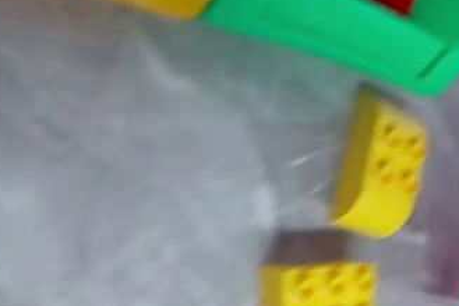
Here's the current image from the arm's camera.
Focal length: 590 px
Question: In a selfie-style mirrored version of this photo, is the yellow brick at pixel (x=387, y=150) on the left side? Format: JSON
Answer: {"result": "yes"}

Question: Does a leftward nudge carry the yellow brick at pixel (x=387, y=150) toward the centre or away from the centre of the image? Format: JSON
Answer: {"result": "toward the centre"}

